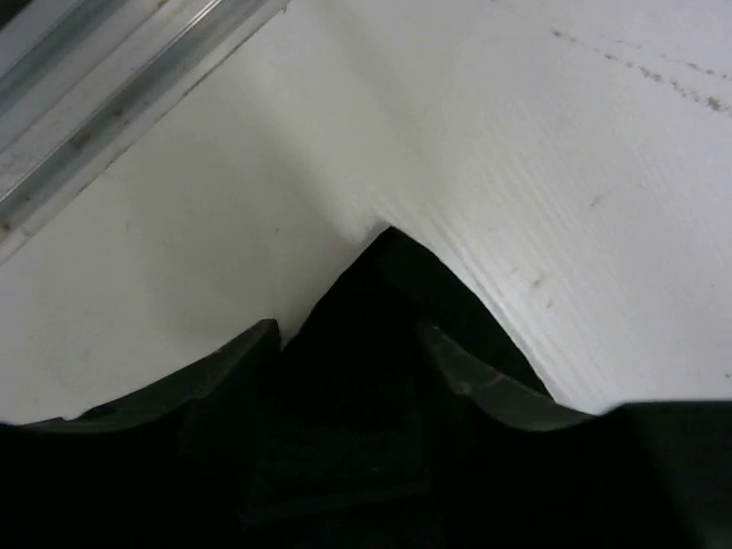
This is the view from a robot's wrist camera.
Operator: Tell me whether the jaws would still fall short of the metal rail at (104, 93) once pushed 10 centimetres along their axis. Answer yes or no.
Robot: No.
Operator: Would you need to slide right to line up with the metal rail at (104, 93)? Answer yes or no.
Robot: No.
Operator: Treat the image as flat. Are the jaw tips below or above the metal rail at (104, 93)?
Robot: Below.
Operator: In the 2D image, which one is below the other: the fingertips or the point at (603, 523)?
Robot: The point at (603, 523).
